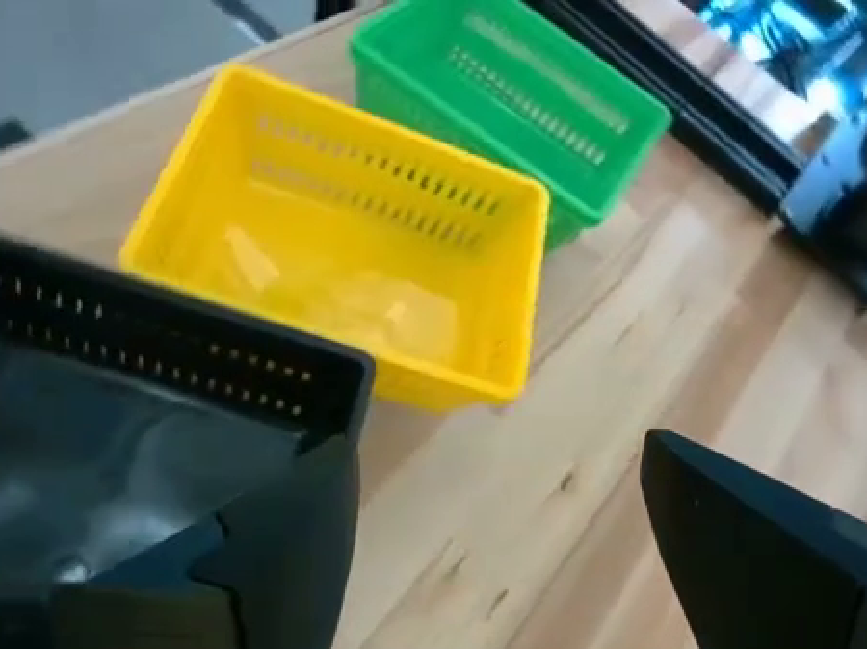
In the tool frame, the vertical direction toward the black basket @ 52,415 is down.
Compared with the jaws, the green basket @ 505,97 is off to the right.
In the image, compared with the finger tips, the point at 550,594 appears lower.
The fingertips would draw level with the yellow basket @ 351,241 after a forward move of 0.224 meters.
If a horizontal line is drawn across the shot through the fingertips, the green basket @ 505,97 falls above it.
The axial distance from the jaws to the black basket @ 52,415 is 0.117 meters.
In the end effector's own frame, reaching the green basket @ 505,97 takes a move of 0.027 meters right, 0.073 meters up and 0.321 meters forward.
